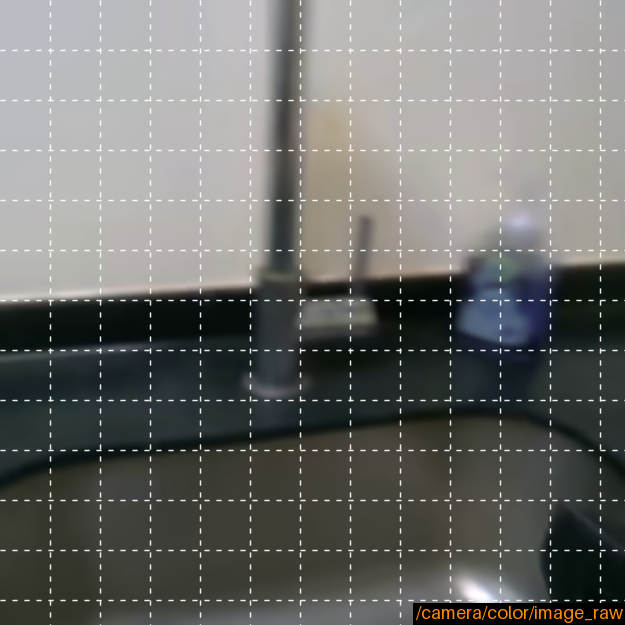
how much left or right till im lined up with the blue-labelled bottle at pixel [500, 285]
Looks like 7.4 inches to the right.
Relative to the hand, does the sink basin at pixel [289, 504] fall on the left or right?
It's right for the sink basin at pixel [289, 504].
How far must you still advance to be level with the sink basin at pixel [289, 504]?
9.5 inches along the approach axis.
